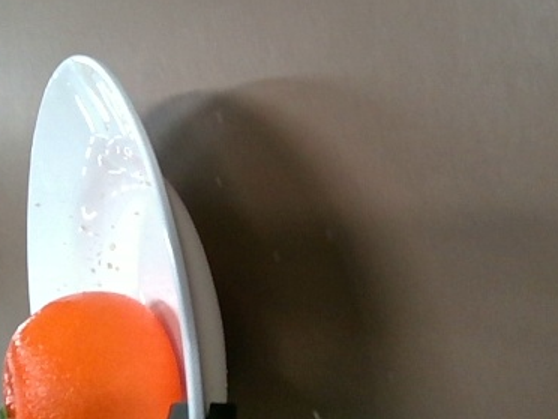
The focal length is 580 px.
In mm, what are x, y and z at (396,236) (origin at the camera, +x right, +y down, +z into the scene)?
(33, 8, 164)

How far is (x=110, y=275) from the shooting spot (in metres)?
0.290

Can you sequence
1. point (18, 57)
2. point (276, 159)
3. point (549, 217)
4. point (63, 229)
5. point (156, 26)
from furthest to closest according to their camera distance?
point (18, 57) → point (63, 229) → point (156, 26) → point (276, 159) → point (549, 217)

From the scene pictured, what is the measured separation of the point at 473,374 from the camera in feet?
0.485

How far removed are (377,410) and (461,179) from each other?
0.241 ft

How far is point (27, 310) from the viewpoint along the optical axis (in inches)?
17.18

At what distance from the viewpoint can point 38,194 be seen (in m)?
0.295

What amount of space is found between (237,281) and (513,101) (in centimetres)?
12.1

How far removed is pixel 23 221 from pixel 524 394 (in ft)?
1.259

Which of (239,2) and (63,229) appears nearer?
(239,2)

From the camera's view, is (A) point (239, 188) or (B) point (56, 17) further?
(B) point (56, 17)

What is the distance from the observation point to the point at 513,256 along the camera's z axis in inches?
5.45

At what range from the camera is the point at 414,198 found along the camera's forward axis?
159mm

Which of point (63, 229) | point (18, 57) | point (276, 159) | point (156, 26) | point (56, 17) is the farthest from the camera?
point (18, 57)

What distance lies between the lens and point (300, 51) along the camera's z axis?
18.9 cm

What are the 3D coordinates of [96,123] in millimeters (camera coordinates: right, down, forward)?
(-81, -38, 253)

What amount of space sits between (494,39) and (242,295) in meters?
0.125

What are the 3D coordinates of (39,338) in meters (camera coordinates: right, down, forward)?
(-0.085, 0.046, 0.201)

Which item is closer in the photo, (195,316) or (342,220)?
(195,316)

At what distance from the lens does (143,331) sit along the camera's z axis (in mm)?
208

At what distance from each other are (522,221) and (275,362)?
0.104 meters

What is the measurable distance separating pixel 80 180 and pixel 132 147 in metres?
0.049

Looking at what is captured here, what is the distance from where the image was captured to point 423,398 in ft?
0.524
